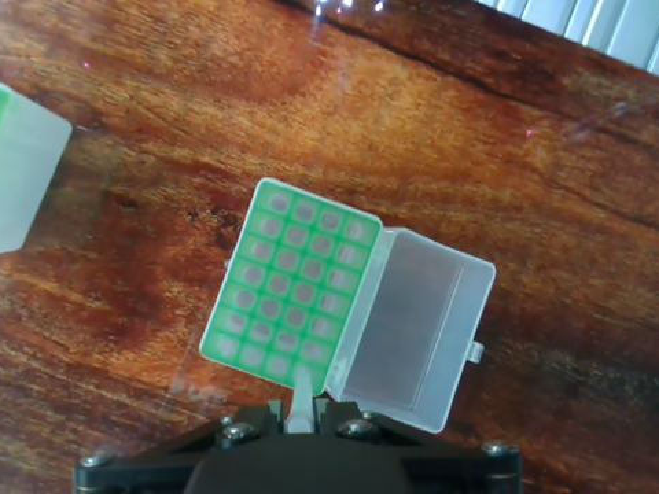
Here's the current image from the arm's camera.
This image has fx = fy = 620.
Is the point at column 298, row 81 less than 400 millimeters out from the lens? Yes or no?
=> no
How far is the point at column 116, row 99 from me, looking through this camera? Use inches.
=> 20.5 inches from the camera.
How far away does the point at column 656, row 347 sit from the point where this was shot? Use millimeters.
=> I'd say 551 millimeters.
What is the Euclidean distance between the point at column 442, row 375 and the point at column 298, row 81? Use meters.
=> Around 0.270 meters, point to point.
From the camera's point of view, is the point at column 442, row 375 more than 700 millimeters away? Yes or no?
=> no
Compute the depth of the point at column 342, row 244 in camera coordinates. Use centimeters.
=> Around 40.1 centimeters.
